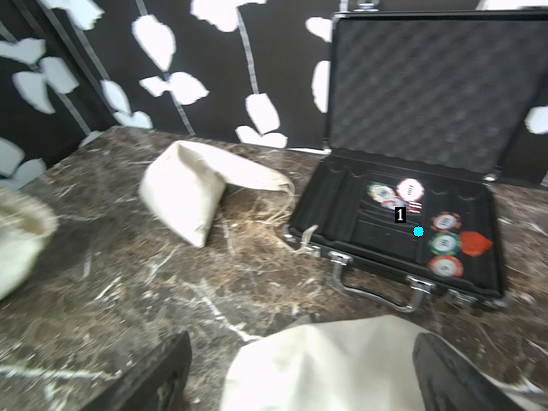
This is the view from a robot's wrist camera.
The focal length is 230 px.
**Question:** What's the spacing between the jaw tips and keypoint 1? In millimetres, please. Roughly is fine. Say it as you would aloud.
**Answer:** Three hundred twenty-seven millimetres

